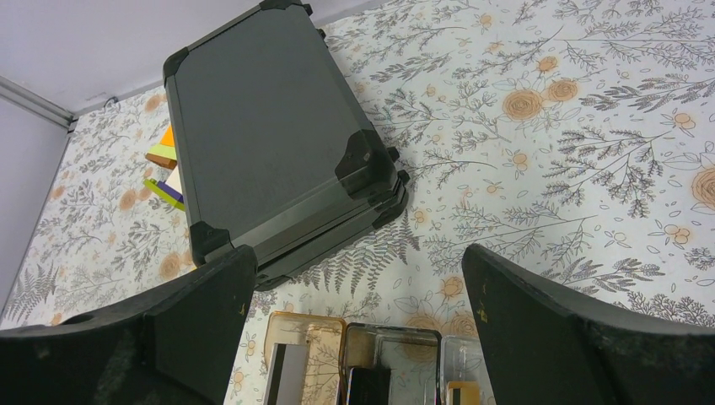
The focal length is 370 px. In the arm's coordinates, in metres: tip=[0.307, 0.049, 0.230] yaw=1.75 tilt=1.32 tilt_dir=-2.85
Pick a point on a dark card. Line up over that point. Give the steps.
Dark card: at (368, 386)
Where the gripper would land: (458, 318)
Error right in the image ≈ -0.074 m
Error up in the image ≈ -0.057 m
Image right, in the arm's axes = (cos(yaw), sin(yaw)) = (cos(1.75), sin(1.75)) = (-0.178, 0.984)
Image up, in the arm's axes = (-sin(yaw), cos(yaw)) = (-0.984, -0.178)
Move = error right × image right + error up × image up = -0.074 × (-0.178, 0.984) + (-0.057) × (-0.984, -0.178) = (0.069, -0.063) m
Goal = tip + move = (0.307, 0.049) + (0.069, -0.063) = (0.376, -0.014) m
Length of the move = √(0.069² + (-0.063)²) = 0.093 m
Lined up to begin with (within 0.02 m)? 0.093 ≥ 0.02, so no
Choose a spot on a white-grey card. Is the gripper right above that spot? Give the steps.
White-grey card: at (291, 375)
Where the gripper would land: (458, 318)
Error right in the image ≈ -0.161 m
Error up in the image ≈ -0.049 m
Image right, in the arm's axes = (cos(yaw), sin(yaw)) = (cos(1.75), sin(1.75)) = (-0.178, 0.984)
Image up, in the arm's axes = (-sin(yaw), cos(yaw)) = (-0.984, -0.178)
Move = error right × image right + error up × image up = -0.161 × (-0.178, 0.984) + (-0.049) × (-0.984, -0.178) = (0.077, -0.150) m
Goal = tip + move = (0.307, 0.049) + (0.077, -0.150) = (0.384, -0.101) m
Length of the move = √(0.077² + (-0.150)²) = 0.169 m
Lined up (within 0.02 m)? 0.169 ≥ 0.02, so no
